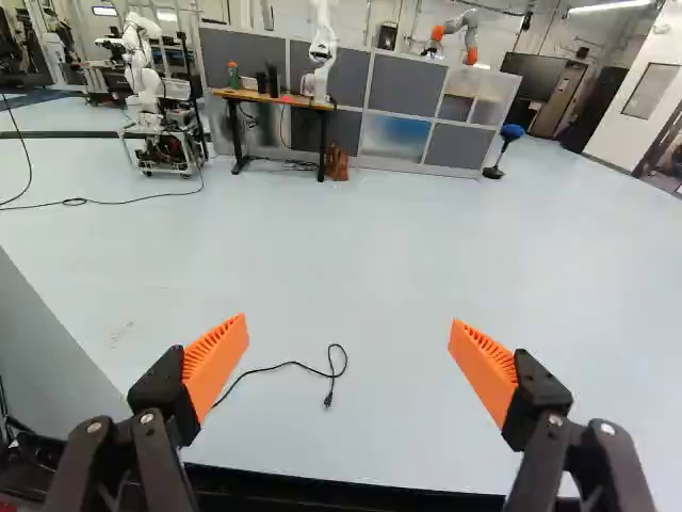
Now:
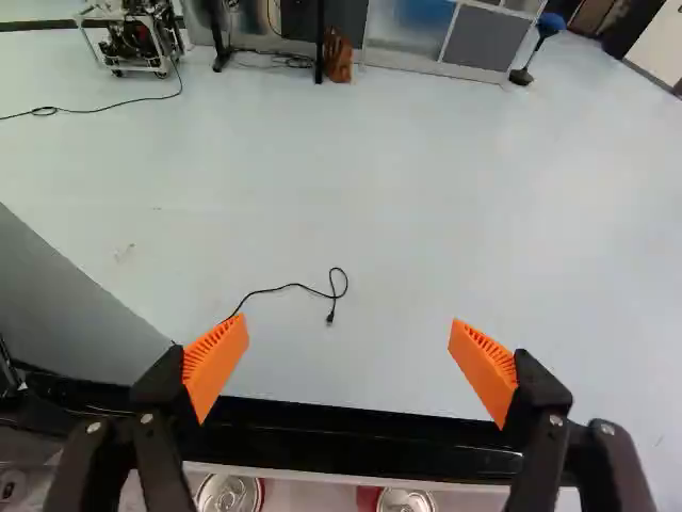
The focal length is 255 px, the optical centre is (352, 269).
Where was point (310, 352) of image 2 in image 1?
[305, 443]
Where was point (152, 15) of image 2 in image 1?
[185, 131]
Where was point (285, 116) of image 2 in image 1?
[290, 207]
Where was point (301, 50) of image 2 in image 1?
[306, 158]
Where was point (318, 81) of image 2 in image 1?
[320, 180]
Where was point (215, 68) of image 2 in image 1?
[234, 171]
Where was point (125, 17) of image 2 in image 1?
[161, 132]
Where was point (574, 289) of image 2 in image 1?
[585, 362]
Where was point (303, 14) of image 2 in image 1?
[308, 132]
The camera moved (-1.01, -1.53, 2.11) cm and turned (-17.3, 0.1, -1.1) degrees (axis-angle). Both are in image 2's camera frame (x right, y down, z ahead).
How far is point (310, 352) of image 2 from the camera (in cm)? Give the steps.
In image 1: (305, 443)
Lens distortion: small
Corrected for the turn = (305, 443) rotated by (17.3, -0.1, 1.1) degrees = (309, 346)
Disparity in y = 346 - 352 = -6 px, too small to triangulate
Depth by eye ≈ 100.2 cm
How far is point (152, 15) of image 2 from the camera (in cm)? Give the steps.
In image 1: (185, 131)
Lens distortion: too large to triangulate
Depth by eye ≈ 176.8 cm
